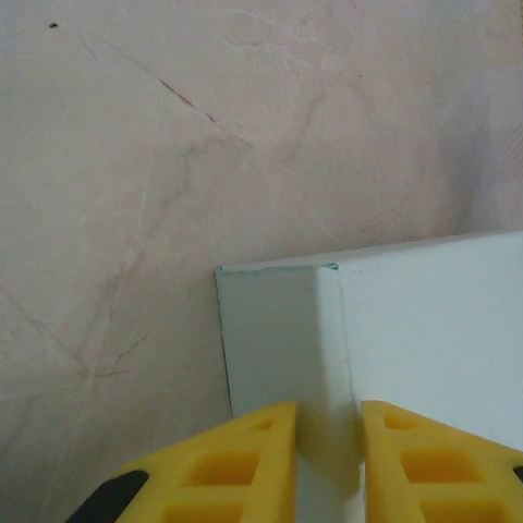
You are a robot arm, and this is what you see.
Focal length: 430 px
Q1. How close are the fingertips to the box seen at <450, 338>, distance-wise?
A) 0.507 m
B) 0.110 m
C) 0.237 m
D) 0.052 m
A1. D)

